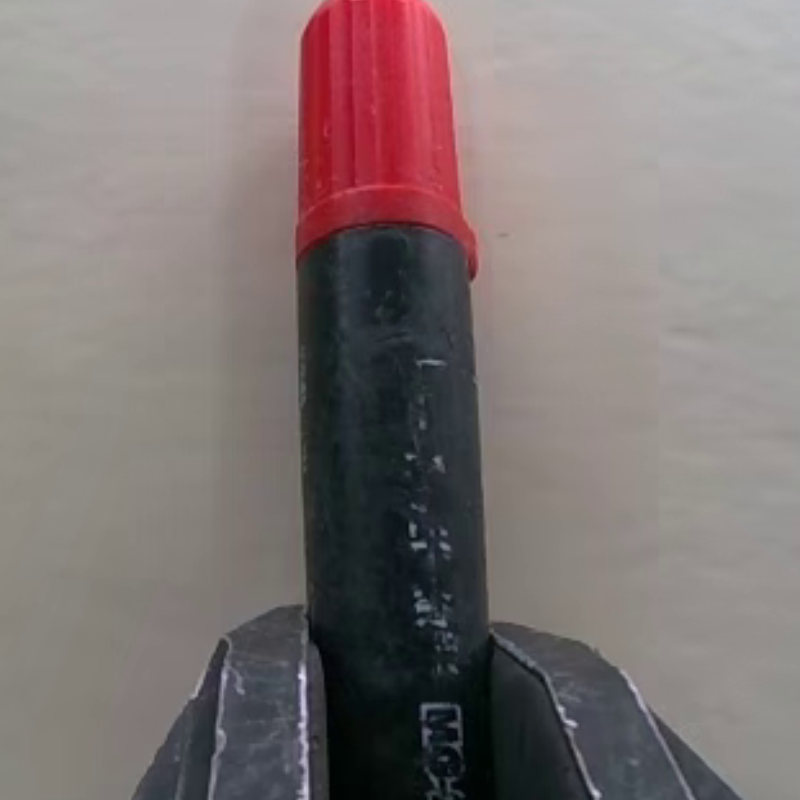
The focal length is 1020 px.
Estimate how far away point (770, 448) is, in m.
0.115
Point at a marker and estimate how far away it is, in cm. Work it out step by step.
Position in the image: (384, 240)
Opposite edges: (307, 563), (484, 554)
Span in the image = √((484 - 307)² + (563 - 554)²) = 177 px
Real span ≈ 1.6 cm
Distance = focal length · real span / span in the image = 1020 · 1.6 / 177 = 9.2 cm
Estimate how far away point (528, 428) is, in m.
0.113
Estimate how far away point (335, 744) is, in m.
0.087
